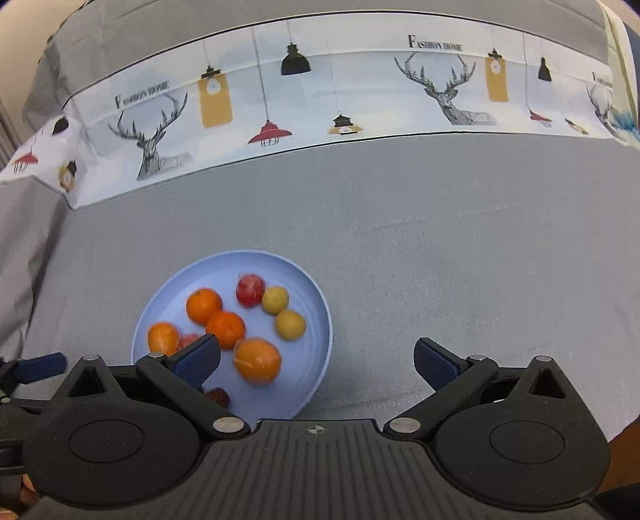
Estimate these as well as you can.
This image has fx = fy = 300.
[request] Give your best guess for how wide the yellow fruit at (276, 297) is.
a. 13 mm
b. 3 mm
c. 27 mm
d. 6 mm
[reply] c
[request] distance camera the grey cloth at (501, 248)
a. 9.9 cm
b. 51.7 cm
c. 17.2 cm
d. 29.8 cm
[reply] d
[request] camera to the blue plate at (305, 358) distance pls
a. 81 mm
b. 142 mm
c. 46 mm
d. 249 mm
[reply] d
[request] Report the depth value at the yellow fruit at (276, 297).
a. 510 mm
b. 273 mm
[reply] b
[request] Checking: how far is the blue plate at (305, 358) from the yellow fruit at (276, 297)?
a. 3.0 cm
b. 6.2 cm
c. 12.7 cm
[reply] b
